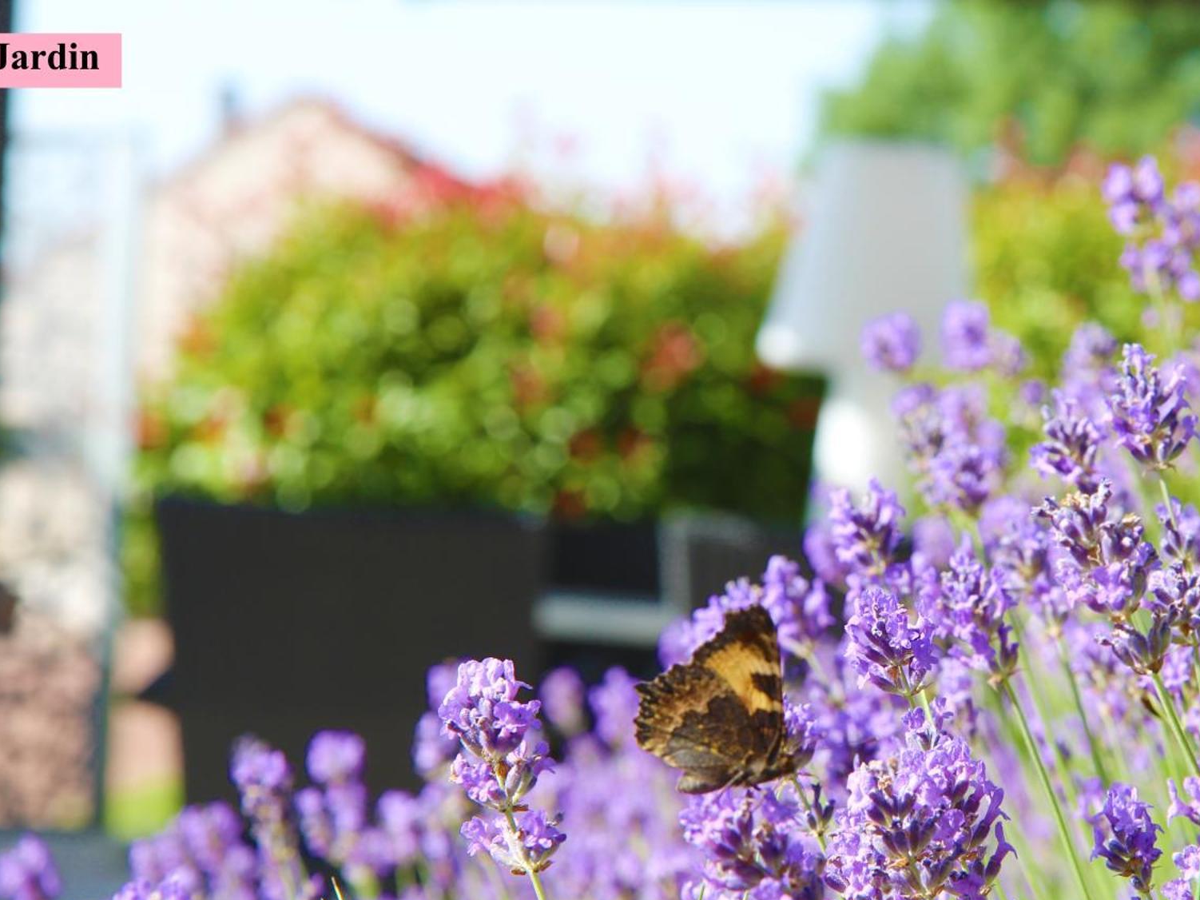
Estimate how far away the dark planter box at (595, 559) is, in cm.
517.2
